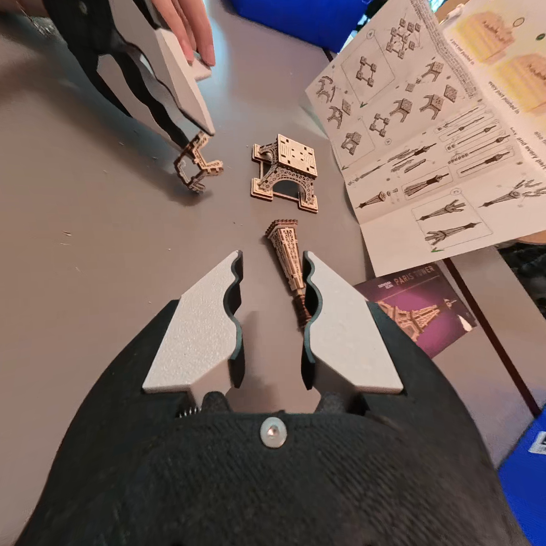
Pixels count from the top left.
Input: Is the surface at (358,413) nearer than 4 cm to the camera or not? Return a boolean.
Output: False
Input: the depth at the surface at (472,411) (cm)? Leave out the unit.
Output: 23.5
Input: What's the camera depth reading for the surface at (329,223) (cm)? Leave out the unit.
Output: 28.2
